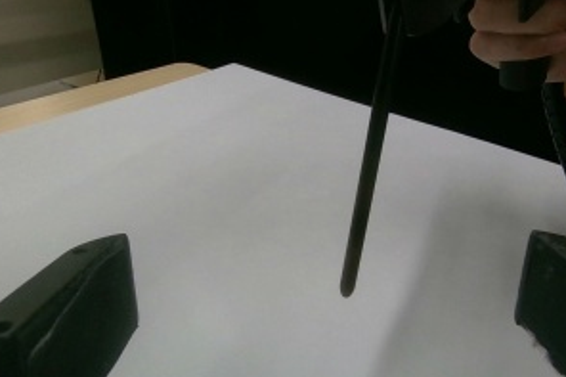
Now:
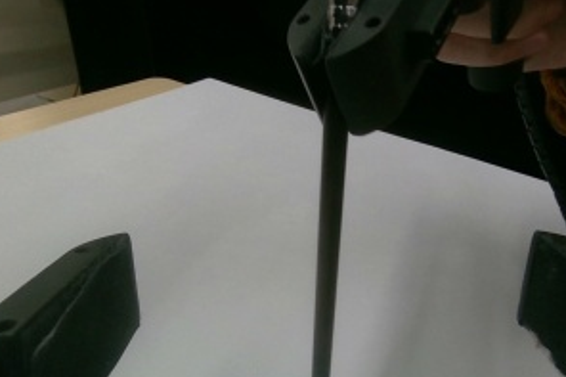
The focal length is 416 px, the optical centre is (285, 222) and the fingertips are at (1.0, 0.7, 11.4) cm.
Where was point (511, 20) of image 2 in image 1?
[533, 0]
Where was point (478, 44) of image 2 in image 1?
[509, 39]
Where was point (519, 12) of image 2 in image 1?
[542, 0]
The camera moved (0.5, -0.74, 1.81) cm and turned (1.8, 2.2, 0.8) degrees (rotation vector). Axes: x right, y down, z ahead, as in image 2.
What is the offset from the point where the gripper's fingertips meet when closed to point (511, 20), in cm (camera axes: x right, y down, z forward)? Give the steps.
Same point in image 1: (533, 0)
Lens distortion: small
Without the rotation = (533, 0) rotated by (-1.8, -2.2, -0.8) degrees = (505, 18)
Shift in x = 505 - 511 = -6 px, too small to triangulate
Depth ≈ 13.3 cm
Right of the camera = (x - centre x) · depth / focal length = (511 - 285) · 13.3 / 416 = 7.2 cm
Down from the camera = (y - centre y) · depth / focal length = (20 - 222) · 13.3 / 416 = -6.5 cm
From the fingertips = (right, down, depth) - fingertips = (7.2, -6.5, 13.3) - (1.0, 0.7, 11.4) = (6.2, -7.2, 1.9) cm
Between the fingers? no
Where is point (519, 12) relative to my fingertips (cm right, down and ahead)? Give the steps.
Same point in image 1: (542, 0)
Lens distortion: small, but there's too little parallax to triangulate reliably
Depth ≈ 13.7 cm
Right of the camera = (x - centre x) · depth / focal length = (519 - 285) · 13.7 / 416 = 7.7 cm
Down from the camera = (y - centre y) · depth / focal length = (12 - 222) · 13.7 / 416 = -6.9 cm
From the fingertips = (right, down, depth) - fingertips = (7.7, -6.9, 13.7) - (1.0, 0.7, 11.4) = (6.7, -7.6, 2.3) cm
Between the fingers? no
